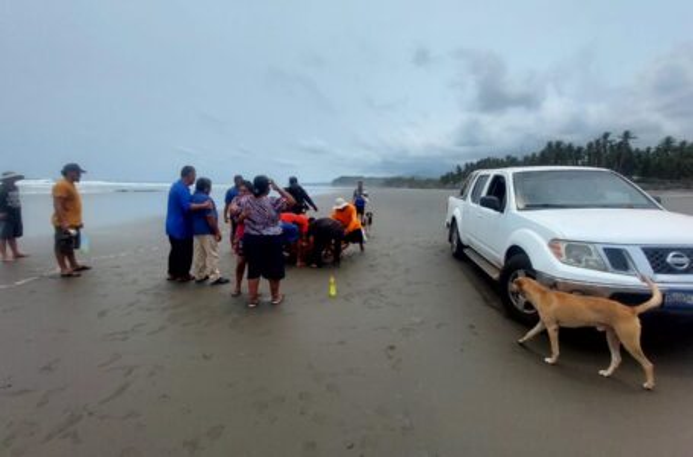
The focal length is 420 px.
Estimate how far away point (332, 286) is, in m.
6.70
